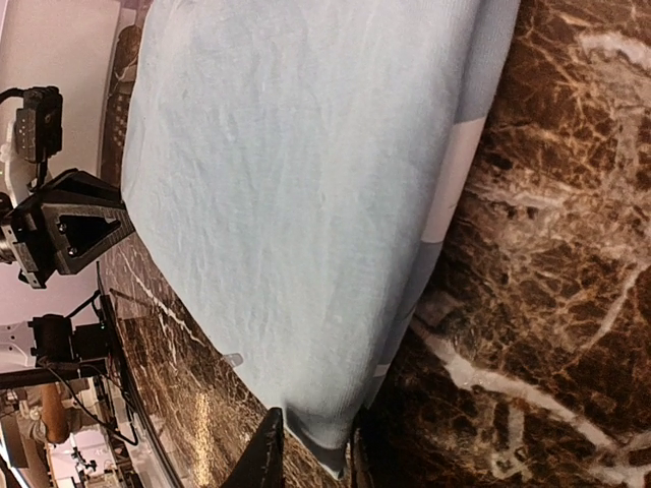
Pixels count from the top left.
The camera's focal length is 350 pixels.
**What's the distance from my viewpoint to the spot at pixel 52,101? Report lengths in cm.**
It's roughly 18.9 cm from the lens.

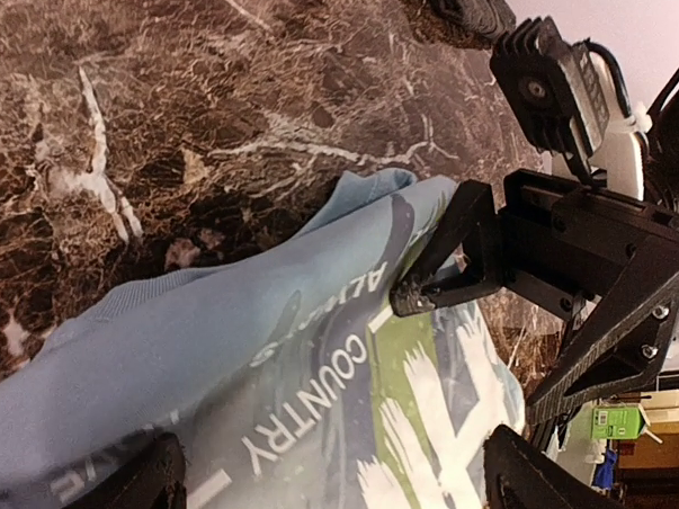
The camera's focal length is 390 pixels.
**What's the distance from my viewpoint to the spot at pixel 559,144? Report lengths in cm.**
It's roughly 13.5 cm from the lens.

